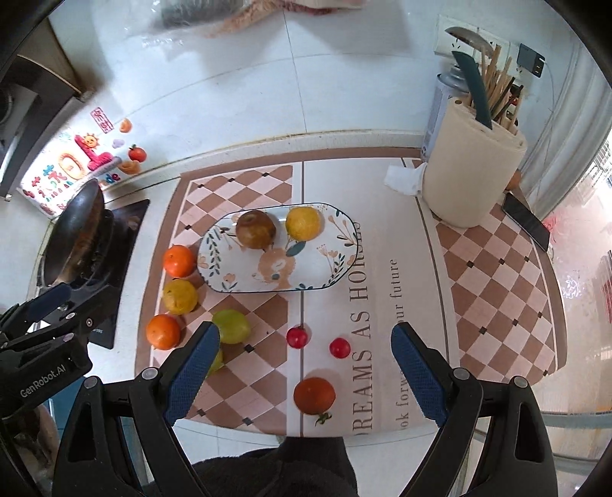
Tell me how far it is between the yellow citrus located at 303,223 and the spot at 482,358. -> Approximately 36.8 cm
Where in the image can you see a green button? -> I don't see the green button anywhere in the frame.
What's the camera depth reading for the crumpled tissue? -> Approximately 42.4 cm
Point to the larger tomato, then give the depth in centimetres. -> 314,395, 26.1 cm
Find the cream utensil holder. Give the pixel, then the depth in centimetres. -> 472,180, 27.8 cm
